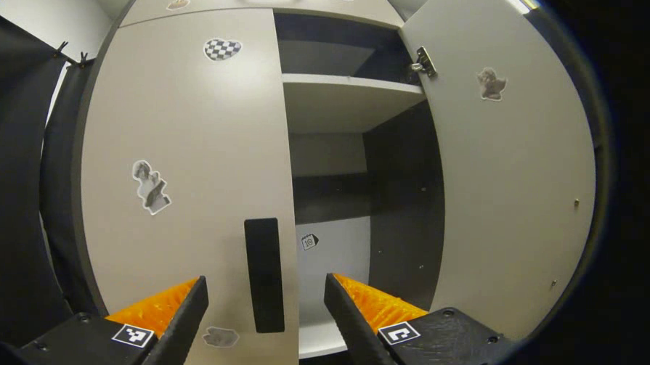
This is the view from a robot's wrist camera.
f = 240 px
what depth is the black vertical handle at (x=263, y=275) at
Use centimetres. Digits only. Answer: 20.6
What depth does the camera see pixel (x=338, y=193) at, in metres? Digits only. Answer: 0.574
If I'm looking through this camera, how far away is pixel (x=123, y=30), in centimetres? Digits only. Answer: 17.0
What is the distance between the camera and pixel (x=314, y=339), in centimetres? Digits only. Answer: 32.6
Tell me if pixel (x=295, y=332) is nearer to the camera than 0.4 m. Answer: Yes
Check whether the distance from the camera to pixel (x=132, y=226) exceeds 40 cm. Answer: No
